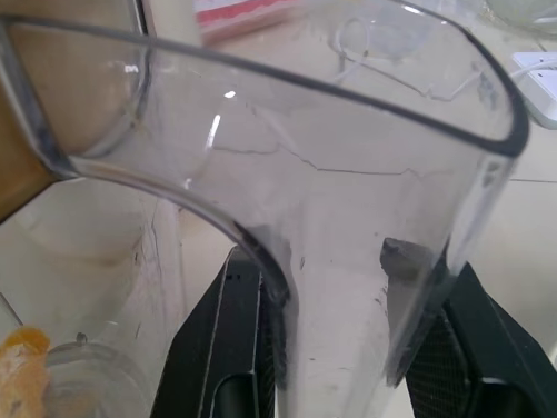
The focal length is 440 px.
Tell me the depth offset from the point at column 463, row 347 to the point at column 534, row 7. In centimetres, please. around 44.1 centimeters
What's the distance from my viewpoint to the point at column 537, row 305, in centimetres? around 24.8 centimeters
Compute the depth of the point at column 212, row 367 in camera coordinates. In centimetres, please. around 6.0 centimeters
